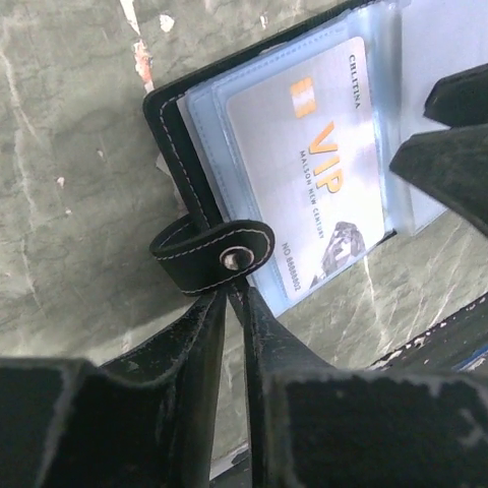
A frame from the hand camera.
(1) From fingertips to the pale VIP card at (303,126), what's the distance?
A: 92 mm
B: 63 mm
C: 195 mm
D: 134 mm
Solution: B
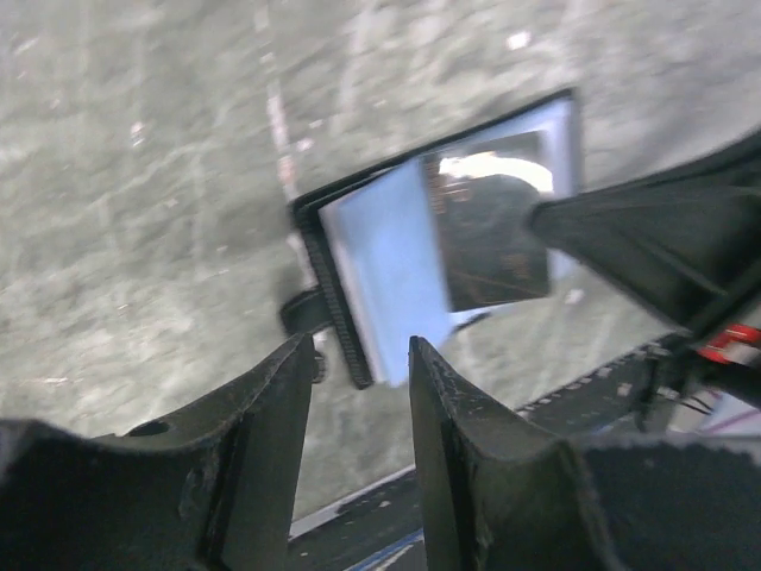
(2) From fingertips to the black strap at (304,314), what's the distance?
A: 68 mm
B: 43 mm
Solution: A
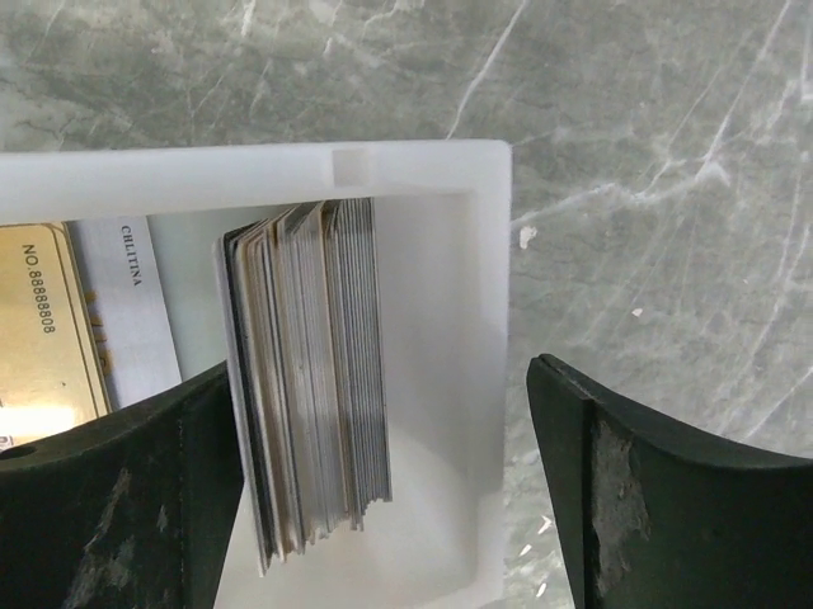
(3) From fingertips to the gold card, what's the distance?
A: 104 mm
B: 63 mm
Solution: A
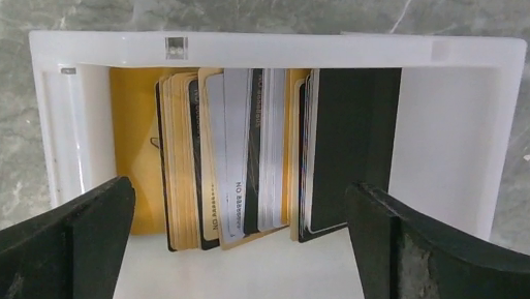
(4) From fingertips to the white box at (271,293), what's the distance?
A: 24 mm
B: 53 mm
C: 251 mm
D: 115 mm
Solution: B
